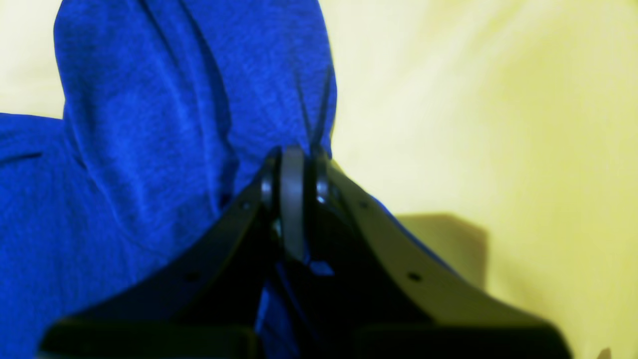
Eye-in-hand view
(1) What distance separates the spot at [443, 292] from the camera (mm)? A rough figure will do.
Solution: approx. 57 millimeters
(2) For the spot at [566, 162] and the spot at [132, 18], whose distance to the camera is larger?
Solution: the spot at [132, 18]
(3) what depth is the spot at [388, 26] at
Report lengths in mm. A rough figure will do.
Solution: approx. 112 millimeters
